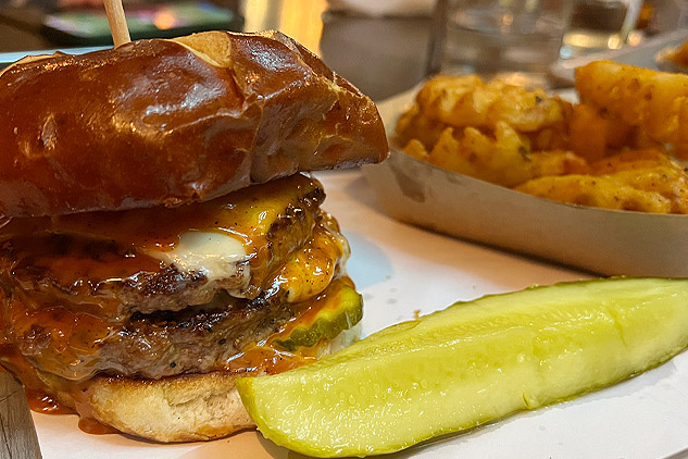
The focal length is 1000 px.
Depth estimate for point (683, 369), please. (Unit: centimetres) Roughly is fine. Don't use digits.
Answer:
twenty-nine centimetres
In terms of depth, which comes first from the camera: the seasoned fry at pixel (595, 193) or point (119, 123)?
Answer:
point (119, 123)
Measure the straight-line distance from point (123, 58) to the seasoned fry at pixel (595, 193). (Unit: centimetres) Roughly is fine. Don't use digits.
Answer:
seventeen centimetres
At what distance from the camera does point (200, 326) appear? (Unit: centimetres) Roughly is fine. Don't use digits.
Answer:
twenty-six centimetres
the camera and point (123, 58) more than 10 centimetres apart?
Answer:
yes
